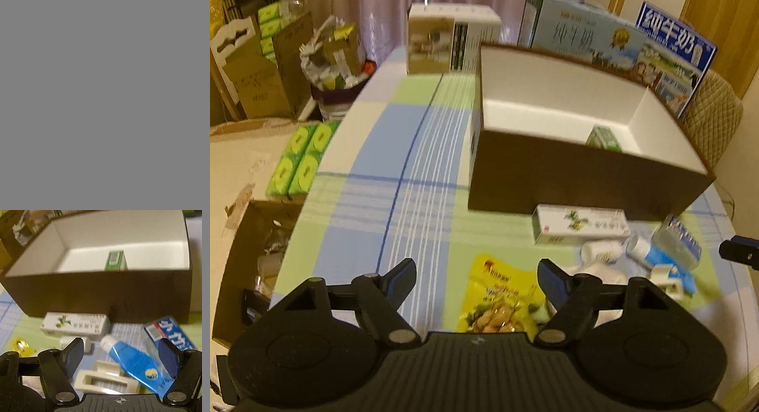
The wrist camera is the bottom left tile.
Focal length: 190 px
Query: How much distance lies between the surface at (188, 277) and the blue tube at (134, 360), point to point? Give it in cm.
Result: approximately 13.6 cm
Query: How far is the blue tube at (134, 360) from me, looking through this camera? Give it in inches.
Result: approximately 10.3 in
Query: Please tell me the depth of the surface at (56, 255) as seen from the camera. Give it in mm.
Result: approximately 508 mm
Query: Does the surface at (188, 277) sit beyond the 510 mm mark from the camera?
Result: no
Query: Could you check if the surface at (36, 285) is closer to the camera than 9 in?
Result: no
